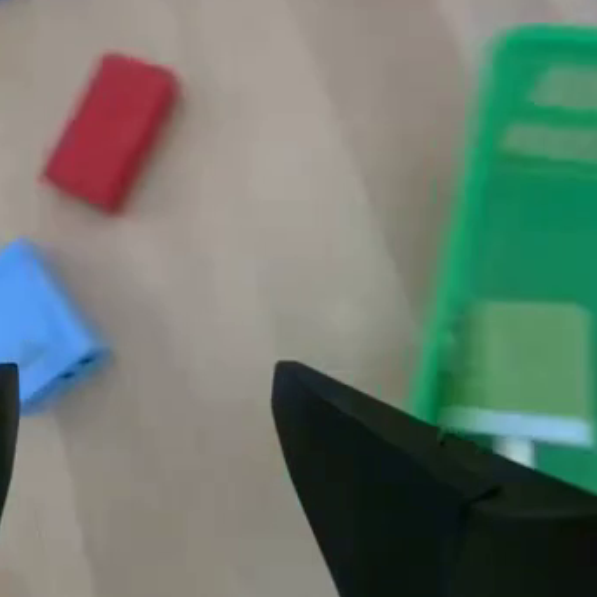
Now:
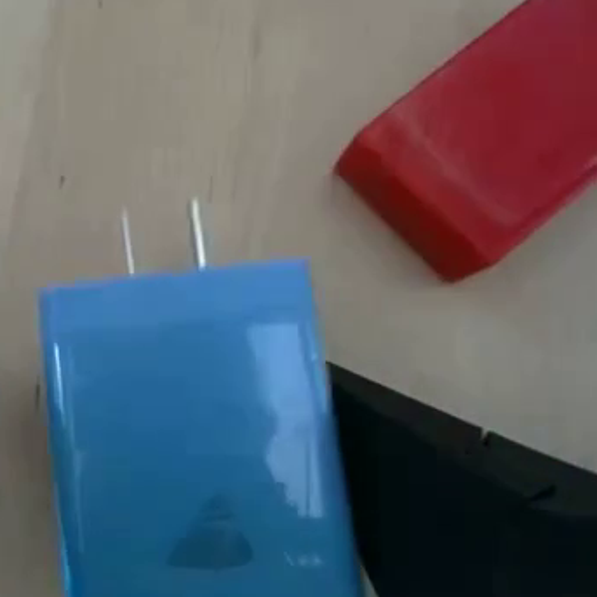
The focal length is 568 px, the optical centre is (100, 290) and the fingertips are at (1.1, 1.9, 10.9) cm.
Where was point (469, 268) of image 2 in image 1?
[111, 208]
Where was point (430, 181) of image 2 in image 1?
[76, 178]
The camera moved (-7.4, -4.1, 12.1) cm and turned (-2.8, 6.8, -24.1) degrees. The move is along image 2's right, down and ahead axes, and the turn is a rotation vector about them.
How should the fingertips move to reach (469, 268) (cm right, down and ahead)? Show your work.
Same point in image 1: (111, 208)
Lens distortion: small
With the camera's turn undone = (111, 208) rotated by (2.8, -6.8, 24.1) degrees = (84, 178)
Parallax in x = 84 - 469 = -385 px
Pixels from centre = 84 - 100 = -16 px
Depth = (focal length * move right - pixels from centre * move ahead) / parallax = (568 * (-7.4) - (-16) * 12.1) / (-385) = (-4203.2 - (-193.6)) / (-385) = -4009.6 / (-385) = 10.4 cm
Right of the camera = (x - centre x) * depth / focal length = (469 - 100) * 10.4 / 568 = 6.8 cm
Down from the camera = (y - centre y) * depth / focal length = (268 - 290) * 10.4 / 568 = -0.4 cm
From the fingertips = (right, down, depth) - fingertips = (6.8, -0.4, 10.4) - (1.1, 1.9, 10.9) = (5.7, -2.3, -0.5) cm
Between the fingers? no
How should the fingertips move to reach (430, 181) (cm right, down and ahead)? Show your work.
Same point in image 1: (76, 178)
Lens distortion: small
With the camera's turn undone = (76, 178) rotated by (2.8, -6.8, 24.1) degrees = (64, 135)
Parallax in x = 64 - 430 = -366 px
Pixels from centre = 64 - 100 = -36 px
Depth = (focal length * move right - pixels from centre * move ahead) / parallax = (568 * (-7.4) - (-36) * 12.1) / (-366) = (-4203.2 - (-435.6)) / (-366) = -3767.6 / (-366) = 10.3 cm
Right of the camera = (x - centre x) * depth / focal length = (430 - 100) * 10.3 / 568 = 6.0 cm
Down from the camera = (y - centre y) * depth / focal length = (181 - 290) * 10.3 / 568 = -2.0 cm
From the fingertips = (right, down, depth) - fingertips = (6.0, -2.0, 10.3) - (1.1, 1.9, 10.9) = (4.9, -3.9, -0.6) cm
Between the fingers? no
